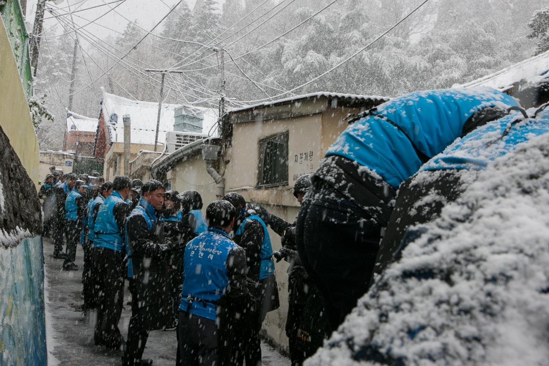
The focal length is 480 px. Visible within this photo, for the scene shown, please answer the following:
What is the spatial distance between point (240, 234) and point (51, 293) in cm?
579

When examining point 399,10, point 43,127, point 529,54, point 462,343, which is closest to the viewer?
point 462,343

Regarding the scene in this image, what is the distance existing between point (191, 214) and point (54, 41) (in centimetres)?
7049

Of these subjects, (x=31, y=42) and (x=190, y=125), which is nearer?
(x=31, y=42)

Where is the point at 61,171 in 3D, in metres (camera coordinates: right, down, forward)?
(-8.75, -0.46, 19.77)

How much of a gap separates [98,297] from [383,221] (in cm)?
645

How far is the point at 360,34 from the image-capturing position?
93.6 ft

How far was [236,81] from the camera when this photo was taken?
34.7 metres

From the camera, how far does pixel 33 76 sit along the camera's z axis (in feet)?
39.1

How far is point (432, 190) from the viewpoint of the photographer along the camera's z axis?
37.5 inches

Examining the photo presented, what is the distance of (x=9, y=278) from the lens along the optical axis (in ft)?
7.58

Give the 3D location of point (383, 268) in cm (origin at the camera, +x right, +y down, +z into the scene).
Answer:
(21, 17, 94)

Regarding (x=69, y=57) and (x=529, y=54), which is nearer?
(x=529, y=54)

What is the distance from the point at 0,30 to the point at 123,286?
4.29 metres

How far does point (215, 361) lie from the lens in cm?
405

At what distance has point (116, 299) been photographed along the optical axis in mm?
6625

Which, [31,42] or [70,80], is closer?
[31,42]

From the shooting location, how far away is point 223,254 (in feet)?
13.5

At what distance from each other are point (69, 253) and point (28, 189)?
342 inches

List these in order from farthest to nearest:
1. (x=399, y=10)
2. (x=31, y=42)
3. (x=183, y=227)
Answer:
(x=399, y=10)
(x=31, y=42)
(x=183, y=227)

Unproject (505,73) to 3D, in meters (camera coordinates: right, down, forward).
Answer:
(3.21, -1.52, 6.68)

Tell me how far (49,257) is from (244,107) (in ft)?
27.8

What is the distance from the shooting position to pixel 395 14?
35.2 metres
